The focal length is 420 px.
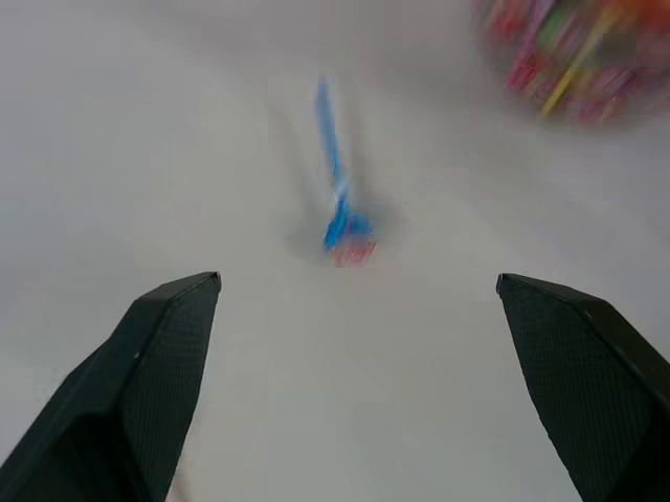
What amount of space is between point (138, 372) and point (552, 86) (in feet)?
0.794

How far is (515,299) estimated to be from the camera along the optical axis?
0.097 m

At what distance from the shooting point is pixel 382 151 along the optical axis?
0.240m

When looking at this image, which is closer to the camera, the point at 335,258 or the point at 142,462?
the point at 142,462

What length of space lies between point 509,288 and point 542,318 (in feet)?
0.054

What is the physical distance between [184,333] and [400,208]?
171 millimetres

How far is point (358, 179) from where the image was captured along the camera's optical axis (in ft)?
0.774

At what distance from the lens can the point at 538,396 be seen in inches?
3.31

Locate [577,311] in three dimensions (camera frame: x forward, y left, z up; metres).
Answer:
(0.074, -0.044, -0.011)

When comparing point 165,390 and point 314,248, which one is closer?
point 165,390

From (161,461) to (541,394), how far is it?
0.239 ft

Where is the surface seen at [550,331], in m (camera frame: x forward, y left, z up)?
(0.081, -0.043, -0.016)

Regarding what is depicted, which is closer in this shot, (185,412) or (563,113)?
(185,412)

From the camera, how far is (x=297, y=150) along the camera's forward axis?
238 millimetres

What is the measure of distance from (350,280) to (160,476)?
0.521 ft

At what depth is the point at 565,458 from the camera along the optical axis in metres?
0.075

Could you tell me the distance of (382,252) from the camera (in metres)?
0.225

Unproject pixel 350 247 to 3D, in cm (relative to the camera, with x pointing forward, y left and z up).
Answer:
(22.6, -0.8, 0.3)

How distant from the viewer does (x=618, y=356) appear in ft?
0.209

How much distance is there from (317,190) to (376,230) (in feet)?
0.132

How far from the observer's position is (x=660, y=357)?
64 millimetres
